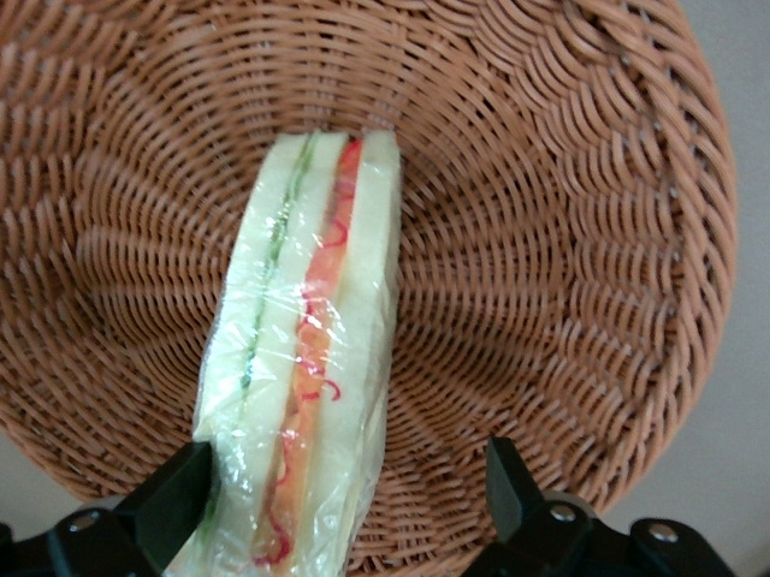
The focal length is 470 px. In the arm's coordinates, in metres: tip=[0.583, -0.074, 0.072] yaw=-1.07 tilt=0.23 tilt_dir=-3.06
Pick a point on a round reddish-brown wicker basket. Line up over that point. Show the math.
Round reddish-brown wicker basket: at (579, 239)
Where the gripper would land: (353, 444)
Offset right in the picture ≈ 0.085 m
Offset up in the picture ≈ 0.059 m
Picture right, in the arm's axes = (cos(yaw), sin(yaw)) = (cos(-1.07), sin(-1.07)) = (0.480, -0.877)
Picture up, in the arm's axes = (-sin(yaw), cos(yaw)) = (0.877, 0.480)
Move = offset right * picture right + offset up * picture up = 0.085 * (0.480, -0.877) + 0.059 * (0.877, 0.480) = (0.093, -0.046) m
New position = tip + move = (0.583, -0.074) + (0.093, -0.046) = (0.676, -0.120) m
Distance to move = sqrt(0.093^2 + (-0.046)^2) = 0.104 m
Lined up before the move (within 0.02 m)? 0.104 >= 0.02, so no
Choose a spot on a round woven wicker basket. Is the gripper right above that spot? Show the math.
Round woven wicker basket: at (542, 239)
Where the gripper would land: (353, 444)
Offset right in the picture ≈ 0.071 m
Offset up in the picture ≈ 0.058 m
Picture right, in the arm's axes = (cos(yaw), sin(yaw)) = (cos(-1.07), sin(-1.07)) = (0.480, -0.877)
Picture up, in the arm's axes = (-sin(yaw), cos(yaw)) = (0.877, 0.480)
Move = offset right * picture right + offset up * picture up = 0.071 * (0.480, -0.877) + 0.058 * (0.877, 0.480) = (0.085, -0.034) m
New position = tip + move = (0.583, -0.074) + (0.085, -0.034) = (0.668, -0.108) m
Distance to move = sqrt(0.085^2 + (-0.034)^2) = 0.092 m
Lined up (within 0.02 m)? 0.092 >= 0.02, so no
